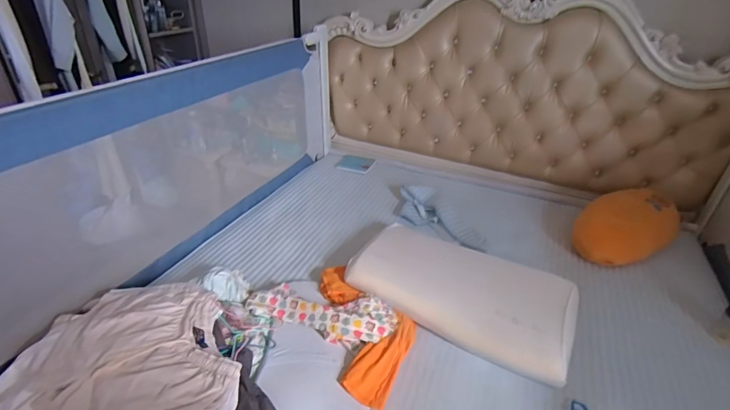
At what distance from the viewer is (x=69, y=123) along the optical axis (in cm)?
99.0

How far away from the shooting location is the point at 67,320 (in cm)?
99.2

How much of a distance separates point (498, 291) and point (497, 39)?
1068 millimetres

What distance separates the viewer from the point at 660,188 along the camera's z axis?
1.59m

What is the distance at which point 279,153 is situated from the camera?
1937mm

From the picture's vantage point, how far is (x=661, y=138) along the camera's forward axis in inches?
60.60

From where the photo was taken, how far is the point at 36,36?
1595mm

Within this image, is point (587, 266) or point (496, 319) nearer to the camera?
point (496, 319)

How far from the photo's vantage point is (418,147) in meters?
1.99

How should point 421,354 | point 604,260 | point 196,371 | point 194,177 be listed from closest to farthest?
point 196,371 → point 421,354 → point 604,260 → point 194,177

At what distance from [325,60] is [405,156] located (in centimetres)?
61.5

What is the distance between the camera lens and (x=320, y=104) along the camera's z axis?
1.96m

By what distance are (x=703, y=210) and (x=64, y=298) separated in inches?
102.92

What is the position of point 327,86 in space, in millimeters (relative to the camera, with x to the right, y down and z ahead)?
(-187, -597, 1970)

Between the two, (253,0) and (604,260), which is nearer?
(604,260)

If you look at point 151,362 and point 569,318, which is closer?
point 151,362

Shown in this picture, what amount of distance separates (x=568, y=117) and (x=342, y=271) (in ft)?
3.79

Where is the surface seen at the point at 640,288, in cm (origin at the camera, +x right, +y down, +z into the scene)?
(89.3, 27.2, 126.5)

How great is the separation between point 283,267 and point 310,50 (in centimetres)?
102.7

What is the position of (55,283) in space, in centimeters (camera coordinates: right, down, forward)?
(-125.1, 31.8, 157.6)

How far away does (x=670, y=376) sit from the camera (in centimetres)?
104.8

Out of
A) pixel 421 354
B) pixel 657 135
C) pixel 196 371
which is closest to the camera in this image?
pixel 196 371

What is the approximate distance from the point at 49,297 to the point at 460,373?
1.60 meters
